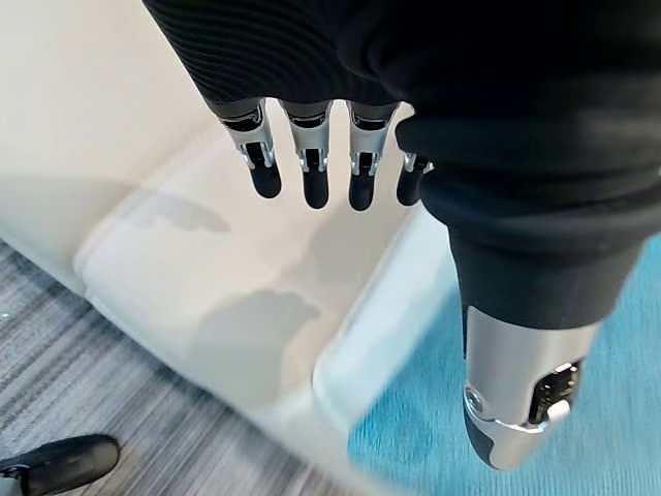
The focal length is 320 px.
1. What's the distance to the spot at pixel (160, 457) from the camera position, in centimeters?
51.4 centimeters
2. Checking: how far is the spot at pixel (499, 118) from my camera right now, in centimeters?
4.4 centimeters
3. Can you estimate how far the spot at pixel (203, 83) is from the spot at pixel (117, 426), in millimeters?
589 millimeters
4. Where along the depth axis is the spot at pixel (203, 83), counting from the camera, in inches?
3.5 inches
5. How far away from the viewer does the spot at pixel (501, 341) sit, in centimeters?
6.6 centimeters
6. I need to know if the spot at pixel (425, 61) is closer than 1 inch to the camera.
no
